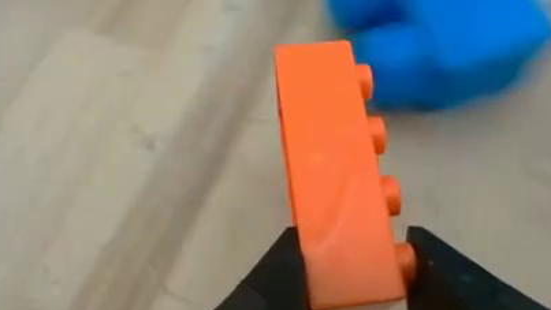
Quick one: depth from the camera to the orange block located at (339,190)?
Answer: Around 9.1 centimetres
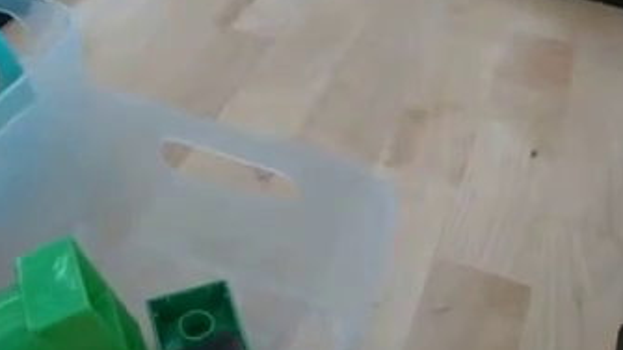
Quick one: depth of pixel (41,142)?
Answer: Around 24.9 centimetres
